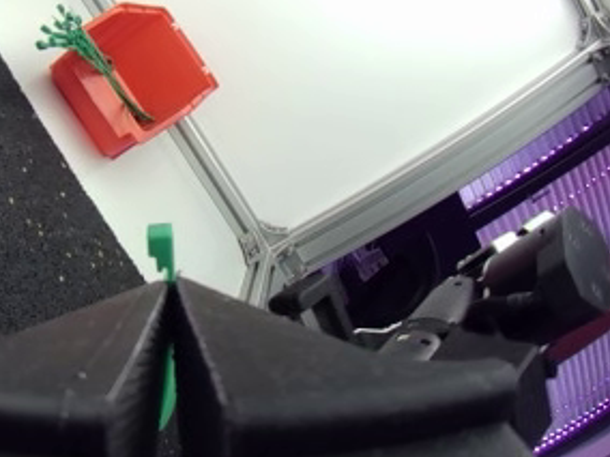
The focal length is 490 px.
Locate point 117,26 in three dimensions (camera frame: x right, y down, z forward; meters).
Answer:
(-0.219, -0.243, 0.517)

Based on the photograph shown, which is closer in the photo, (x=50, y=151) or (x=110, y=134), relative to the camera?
(x=50, y=151)

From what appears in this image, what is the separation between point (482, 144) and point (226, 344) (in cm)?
80.2

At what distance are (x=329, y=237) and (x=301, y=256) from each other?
0.06m

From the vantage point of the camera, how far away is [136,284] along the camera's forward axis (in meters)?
0.45

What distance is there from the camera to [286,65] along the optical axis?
0.77m

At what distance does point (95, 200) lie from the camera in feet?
1.52

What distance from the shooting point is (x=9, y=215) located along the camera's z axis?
31.7 cm

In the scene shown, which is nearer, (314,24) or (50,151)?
(50,151)

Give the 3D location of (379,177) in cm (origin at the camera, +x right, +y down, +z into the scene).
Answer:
(13.0, -8.5, 84.0)

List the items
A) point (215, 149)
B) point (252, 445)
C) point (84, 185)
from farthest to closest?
point (215, 149) → point (84, 185) → point (252, 445)

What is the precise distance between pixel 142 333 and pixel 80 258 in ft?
1.18

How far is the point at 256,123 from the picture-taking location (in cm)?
80.7

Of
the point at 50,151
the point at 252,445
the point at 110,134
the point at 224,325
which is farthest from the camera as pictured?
the point at 110,134

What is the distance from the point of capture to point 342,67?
775 millimetres

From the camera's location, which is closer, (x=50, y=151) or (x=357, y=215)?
(x=50, y=151)

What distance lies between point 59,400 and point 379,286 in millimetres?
1302

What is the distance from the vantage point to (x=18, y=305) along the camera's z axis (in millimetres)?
288

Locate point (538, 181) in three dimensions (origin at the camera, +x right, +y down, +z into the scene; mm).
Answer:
(1308, -208, 2481)

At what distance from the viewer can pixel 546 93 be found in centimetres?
75.7

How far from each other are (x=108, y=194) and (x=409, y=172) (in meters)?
0.49

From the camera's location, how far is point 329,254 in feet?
2.79

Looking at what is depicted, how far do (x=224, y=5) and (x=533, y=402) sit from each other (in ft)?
2.44
